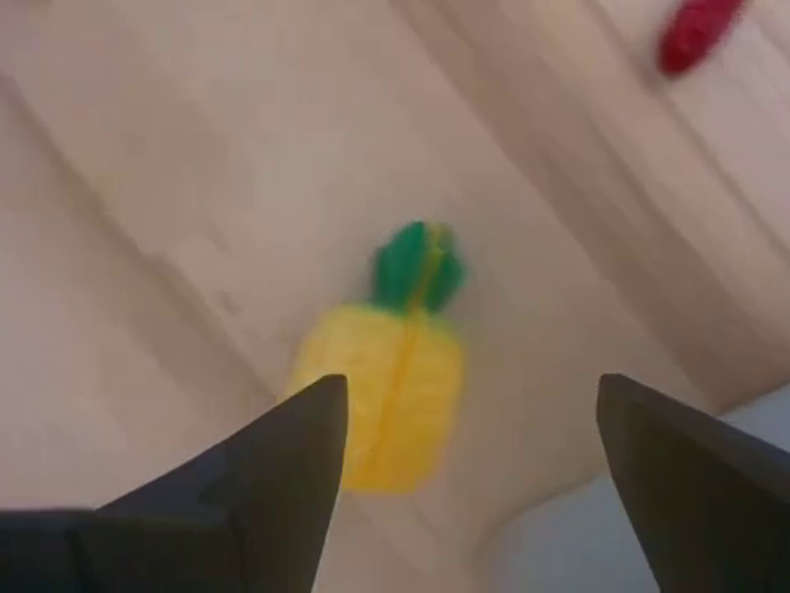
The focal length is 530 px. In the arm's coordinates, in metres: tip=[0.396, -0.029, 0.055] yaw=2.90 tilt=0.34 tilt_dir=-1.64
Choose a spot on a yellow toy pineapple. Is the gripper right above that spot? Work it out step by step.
Yellow toy pineapple: at (385, 387)
Spot straight below the gripper: (474, 350)
Offset right in the image ≈ -0.024 m
Offset up in the image ≈ -0.005 m
Image right, in the arm's axes = (cos(yaw), sin(yaw)) = (cos(2.90), sin(2.90)) = (-0.971, 0.239)
Image up, in the arm's axes = (-sin(yaw), cos(yaw)) = (-0.239, -0.971)
Move = offset right × image right + offset up × image up = -0.024 × (-0.971, 0.239) + (-0.005) × (-0.239, -0.971) = (0.024, -0.001) m
Target = tip + move = (0.396, -0.029) + (0.024, -0.001) = (0.420, -0.030) m
Length of the move = √(0.024² + (-0.001)²) = 0.024 m
Lined up (within 0.02 m)? 0.024 ≥ 0.02, so no
